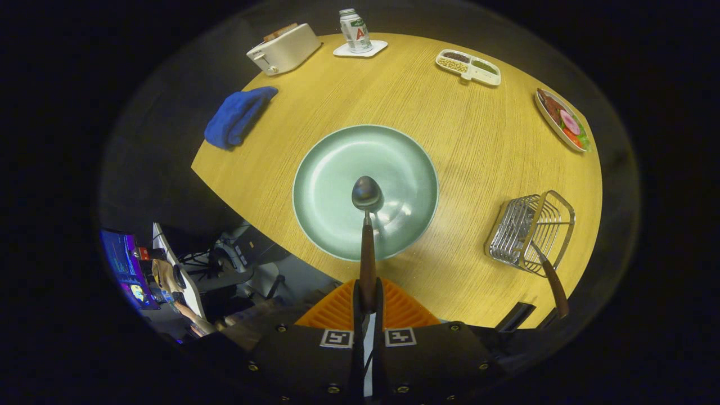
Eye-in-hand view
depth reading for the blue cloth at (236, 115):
11.2 inches
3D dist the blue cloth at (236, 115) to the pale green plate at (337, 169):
11.8 inches
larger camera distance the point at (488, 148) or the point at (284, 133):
the point at (284, 133)
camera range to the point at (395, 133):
9.3 inches
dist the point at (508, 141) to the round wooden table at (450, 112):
4.7 inches
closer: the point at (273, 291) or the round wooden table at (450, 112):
the round wooden table at (450, 112)
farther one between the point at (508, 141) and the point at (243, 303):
the point at (243, 303)
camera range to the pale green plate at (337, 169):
10.7 inches
